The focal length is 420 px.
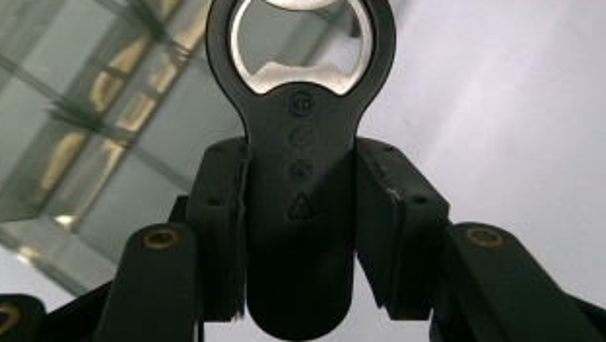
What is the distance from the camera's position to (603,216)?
0.196 m

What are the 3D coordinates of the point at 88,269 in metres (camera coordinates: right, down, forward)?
(-0.095, 0.043, 0.179)

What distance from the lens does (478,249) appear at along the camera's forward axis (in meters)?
0.069

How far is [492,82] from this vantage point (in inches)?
7.68

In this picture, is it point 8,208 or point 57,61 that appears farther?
point 57,61

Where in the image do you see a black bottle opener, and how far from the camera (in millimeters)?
[302, 88], 92 millimeters

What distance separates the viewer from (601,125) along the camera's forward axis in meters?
0.198

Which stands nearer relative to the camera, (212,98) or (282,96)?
(282,96)

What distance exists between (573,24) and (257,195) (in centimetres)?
18.5

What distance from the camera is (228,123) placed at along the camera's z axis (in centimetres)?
18.5

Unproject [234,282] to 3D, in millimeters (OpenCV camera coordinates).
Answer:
(-12, 20, 73)

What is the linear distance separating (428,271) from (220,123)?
5.07 inches

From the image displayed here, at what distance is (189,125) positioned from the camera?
184 millimetres

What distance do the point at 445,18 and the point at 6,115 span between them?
202mm

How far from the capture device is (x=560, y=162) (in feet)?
0.641

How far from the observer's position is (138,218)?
181mm

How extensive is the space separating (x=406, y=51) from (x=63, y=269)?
181 mm

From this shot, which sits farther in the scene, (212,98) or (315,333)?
(212,98)
